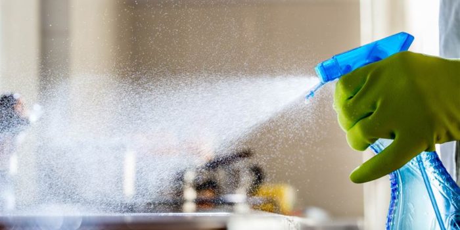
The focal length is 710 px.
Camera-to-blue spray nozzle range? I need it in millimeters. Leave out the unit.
617

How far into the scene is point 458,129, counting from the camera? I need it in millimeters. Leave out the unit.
616

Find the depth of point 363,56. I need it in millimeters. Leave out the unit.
618

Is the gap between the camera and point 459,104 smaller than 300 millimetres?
Nope

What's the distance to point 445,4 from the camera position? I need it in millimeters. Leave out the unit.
757

